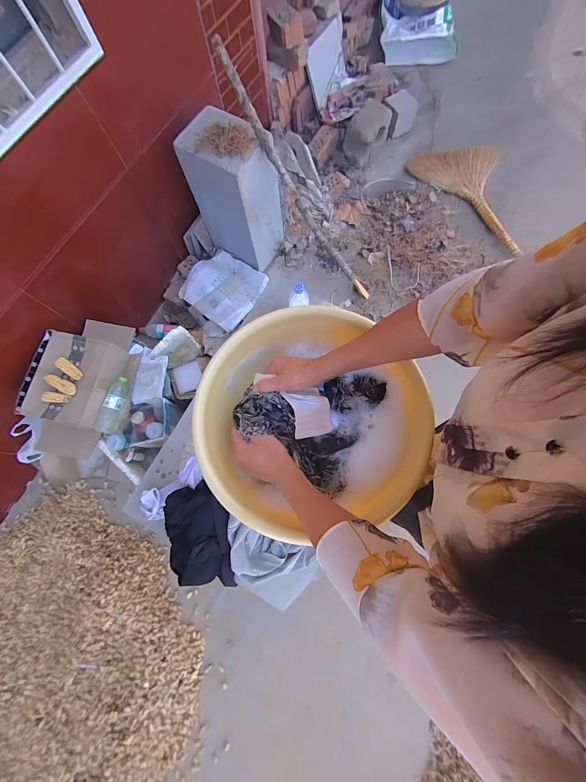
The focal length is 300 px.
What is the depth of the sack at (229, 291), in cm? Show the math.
Edge pixels: (191, 268), (252, 308)
Actual size ≈ 38.6 cm
Apparent size = sqrt((252 - 191)^2 + (308 - 268)^2) = 73 px
Distance from the camera = focal length * actual size / apparent size = 300 * 38.6 / 73 = 158.6 cm
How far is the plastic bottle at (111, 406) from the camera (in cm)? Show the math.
Edge pixels: (126, 378), (105, 435)
Actual size ≈ 22.5 cm
Apparent size = sqrt((126 - 105)^2 + (435 - 378)^2) = 61 px
Distance from the camera = focal length * actual size / apparent size = 300 * 22.5 / 61 = 110.7 cm
